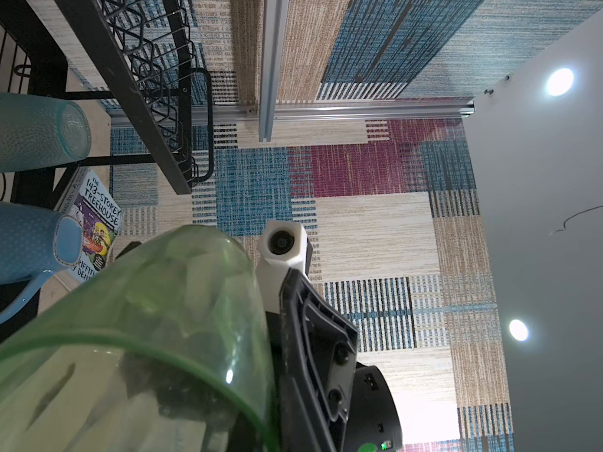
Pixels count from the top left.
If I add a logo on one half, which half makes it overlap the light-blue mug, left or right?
left
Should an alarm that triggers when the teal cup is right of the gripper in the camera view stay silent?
yes
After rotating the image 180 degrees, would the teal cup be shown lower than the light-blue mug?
yes
